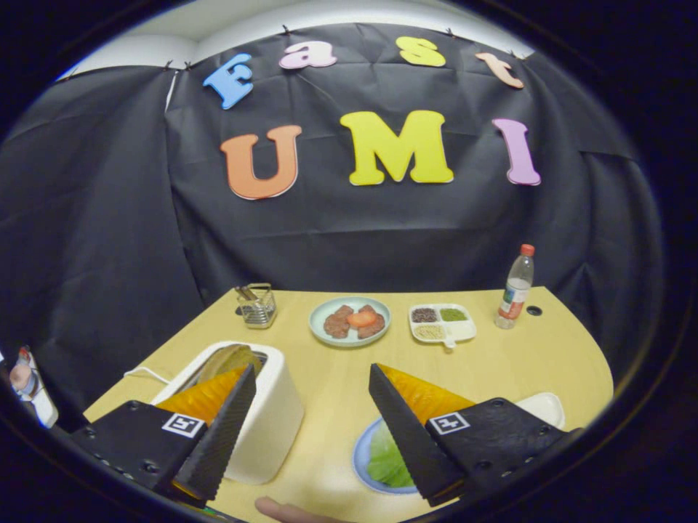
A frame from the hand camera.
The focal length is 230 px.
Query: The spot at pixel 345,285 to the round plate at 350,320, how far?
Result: Approximately 31.1 centimetres
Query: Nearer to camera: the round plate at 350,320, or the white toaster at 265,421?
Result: The white toaster
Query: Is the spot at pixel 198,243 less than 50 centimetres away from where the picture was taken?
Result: No
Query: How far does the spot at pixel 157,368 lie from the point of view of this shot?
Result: Approximately 34.3 centimetres
